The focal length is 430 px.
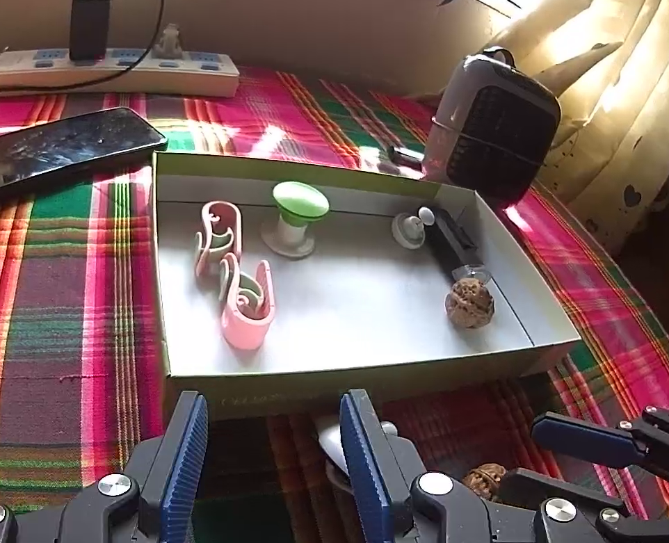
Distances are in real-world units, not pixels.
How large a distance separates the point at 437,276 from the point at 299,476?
0.560ft

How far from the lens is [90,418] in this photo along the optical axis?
14.0cm

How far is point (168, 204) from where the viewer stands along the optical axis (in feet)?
0.794

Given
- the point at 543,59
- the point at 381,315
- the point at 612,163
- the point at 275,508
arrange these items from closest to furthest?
the point at 275,508
the point at 381,315
the point at 543,59
the point at 612,163

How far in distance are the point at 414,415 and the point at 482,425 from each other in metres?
0.043

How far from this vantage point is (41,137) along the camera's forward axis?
0.239m

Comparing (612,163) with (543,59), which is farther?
(612,163)

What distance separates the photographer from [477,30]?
58.5 cm

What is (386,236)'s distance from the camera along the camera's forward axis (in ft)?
0.972

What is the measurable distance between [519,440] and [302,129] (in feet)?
1.044

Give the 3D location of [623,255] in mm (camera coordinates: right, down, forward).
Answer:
(767, -52, 944)

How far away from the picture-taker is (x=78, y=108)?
0.999ft

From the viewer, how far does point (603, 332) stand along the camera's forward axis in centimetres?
33.0

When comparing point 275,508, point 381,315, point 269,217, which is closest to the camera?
point 275,508

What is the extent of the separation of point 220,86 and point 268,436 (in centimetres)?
34.5

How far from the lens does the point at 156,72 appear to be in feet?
1.139

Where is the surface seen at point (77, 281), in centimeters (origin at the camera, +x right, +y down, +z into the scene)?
(-12.5, 0.4, 18.3)

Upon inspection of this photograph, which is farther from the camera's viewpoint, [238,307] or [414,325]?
[414,325]

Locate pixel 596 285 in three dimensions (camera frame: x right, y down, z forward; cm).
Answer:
(27.9, 1.1, 39.3)

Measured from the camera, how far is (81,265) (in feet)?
0.626

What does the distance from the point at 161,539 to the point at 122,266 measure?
0.166 m

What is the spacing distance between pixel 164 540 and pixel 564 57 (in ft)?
2.418

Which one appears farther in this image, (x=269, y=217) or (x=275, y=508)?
(x=269, y=217)
